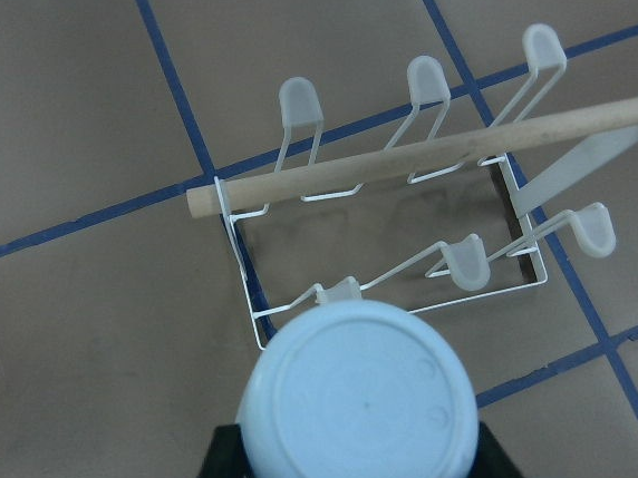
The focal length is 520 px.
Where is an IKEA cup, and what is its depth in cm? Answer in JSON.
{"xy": [359, 418], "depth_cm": 13.1}
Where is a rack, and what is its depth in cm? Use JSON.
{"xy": [301, 105], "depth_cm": 26.5}
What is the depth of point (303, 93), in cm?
26.7
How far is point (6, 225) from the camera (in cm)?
40.1
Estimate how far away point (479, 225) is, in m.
0.42
